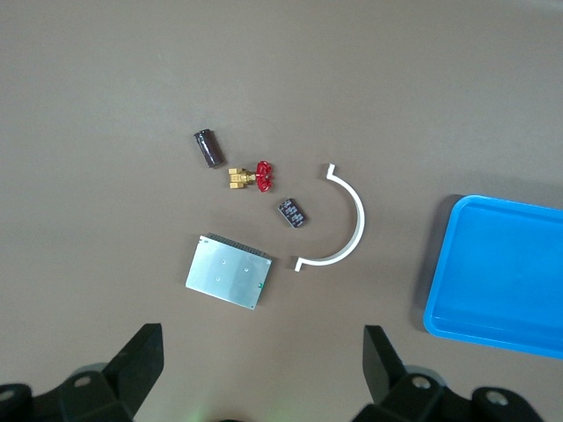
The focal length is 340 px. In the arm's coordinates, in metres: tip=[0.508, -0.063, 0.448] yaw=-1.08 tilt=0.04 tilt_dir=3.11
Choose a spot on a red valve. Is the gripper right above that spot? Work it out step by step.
Red valve: pixel (253, 176)
Where the gripper would land: (283, 218)
Error right in the image ~ -0.048 m
Error up in the image ~ 0.077 m
Image right, in the arm's axes = (cos(yaw), sin(yaw)) = (cos(-1.08), sin(-1.08)) = (0.471, -0.882)
Image up, in the arm's axes = (-sin(yaw), cos(yaw)) = (0.882, 0.471)
Move = error right * image right + error up * image up = -0.048 * (0.471, -0.882) + 0.077 * (0.882, 0.471) = (0.045, 0.079) m
Goal = tip + move = (0.508, -0.063) + (0.045, 0.079) = (0.553, 0.016) m
Distance to move = sqrt(0.045**2 + 0.079**2) = 0.091 m
Lined up (within 0.02 m)? 0.091 >= 0.02, so no
